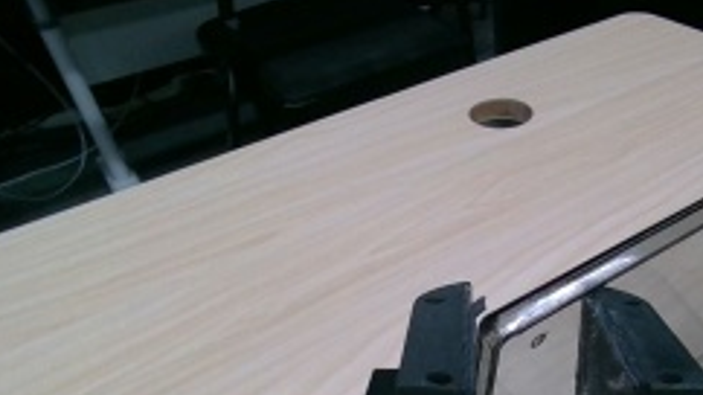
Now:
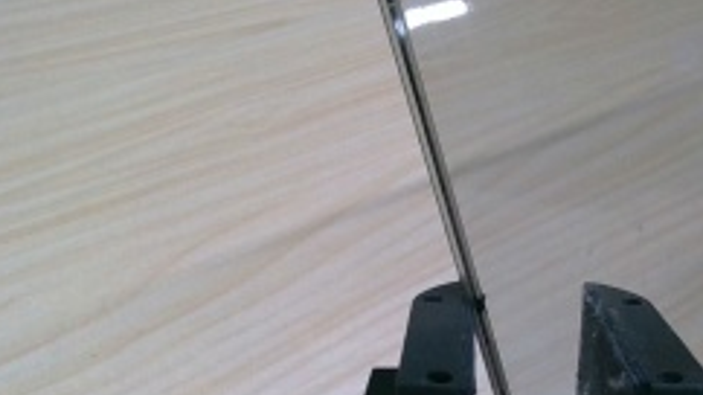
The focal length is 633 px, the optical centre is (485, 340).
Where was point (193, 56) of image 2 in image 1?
[208, 271]
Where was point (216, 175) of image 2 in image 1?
[234, 361]
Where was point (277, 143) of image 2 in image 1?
[275, 331]
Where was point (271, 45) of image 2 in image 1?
[264, 254]
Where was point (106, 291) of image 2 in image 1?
out of view
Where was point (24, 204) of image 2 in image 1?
out of view
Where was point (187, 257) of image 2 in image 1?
out of view
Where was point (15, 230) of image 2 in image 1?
out of view
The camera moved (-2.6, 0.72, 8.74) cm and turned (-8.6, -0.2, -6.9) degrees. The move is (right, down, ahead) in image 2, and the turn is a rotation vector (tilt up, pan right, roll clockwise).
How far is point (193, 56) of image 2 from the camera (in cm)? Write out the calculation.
Same point in image 1: (208, 271)
Lens distortion: small
Corrected for the turn = (208, 271) rotated by (8.6, 0.2, 6.9) degrees = (218, 139)
Shift in y = 139 − 56 = 83 px
Pixels from centre = 139 − 340 = -201 px
Depth = (focal length × move down − pixels from centre × move ahead) ÷ shift = (633 × 0.72 − (-201) × 8.74) ÷ 83 = (455.76 − (-1756.74)) ÷ 83 = 2212.5 ÷ 83 = 26.7 cm
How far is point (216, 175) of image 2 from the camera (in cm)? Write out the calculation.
Same point in image 1: (234, 361)
Lens distortion: small
Corrected for the turn = (234, 361) rotated by (8.6, 0.2, 6.9) degrees = (239, 235)
Shift in y = 235 − 175 = 60 px
Pixels from centre = 235 − 340 = -105 px
Depth = (focal length × move down − pixels from centre × move ahead) ÷ shift = (633 × 0.72 − (-105) × 8.74) ÷ 60 = (455.76 − (-917.7)) ÷ 60 = 1373.46 ÷ 60 = 22.9 cm
